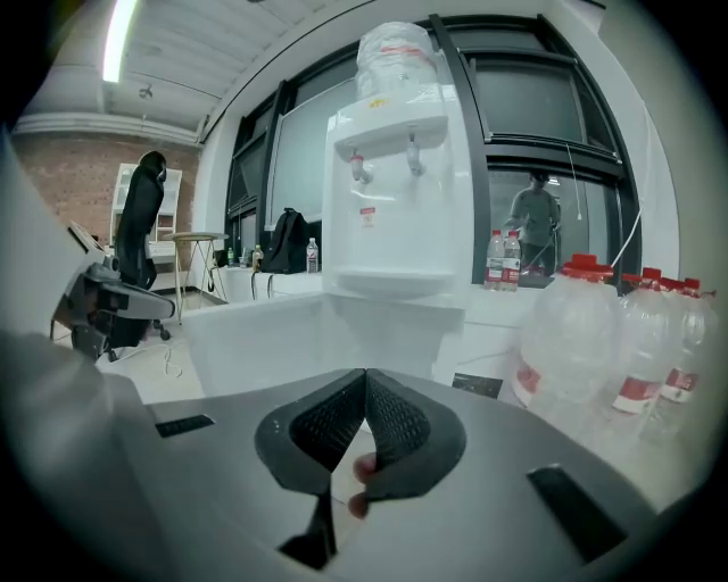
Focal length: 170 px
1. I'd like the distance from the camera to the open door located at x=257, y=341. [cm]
28.4 cm
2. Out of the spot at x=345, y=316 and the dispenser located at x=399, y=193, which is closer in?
the dispenser located at x=399, y=193
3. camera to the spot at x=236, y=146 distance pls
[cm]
166.5 cm
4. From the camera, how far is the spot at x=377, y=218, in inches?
13.3 in
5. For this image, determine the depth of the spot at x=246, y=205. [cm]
158.0 cm
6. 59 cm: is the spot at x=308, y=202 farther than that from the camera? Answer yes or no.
yes
